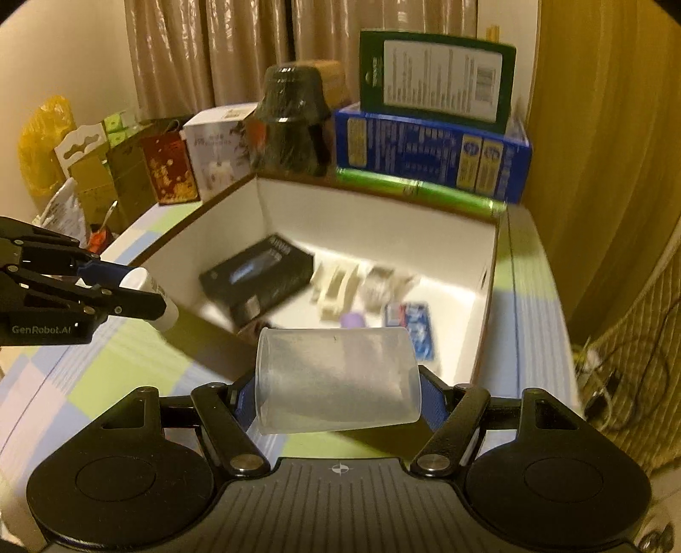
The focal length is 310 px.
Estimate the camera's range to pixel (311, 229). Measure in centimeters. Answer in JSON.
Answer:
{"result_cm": 45.7}
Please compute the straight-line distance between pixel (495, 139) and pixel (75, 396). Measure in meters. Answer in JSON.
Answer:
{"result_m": 0.636}
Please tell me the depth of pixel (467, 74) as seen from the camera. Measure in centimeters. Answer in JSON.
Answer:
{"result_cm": 30.1}
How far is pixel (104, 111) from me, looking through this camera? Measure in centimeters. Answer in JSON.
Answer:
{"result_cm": 131.2}
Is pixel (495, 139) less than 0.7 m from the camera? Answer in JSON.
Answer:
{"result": true}
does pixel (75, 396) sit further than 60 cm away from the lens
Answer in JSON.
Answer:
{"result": false}
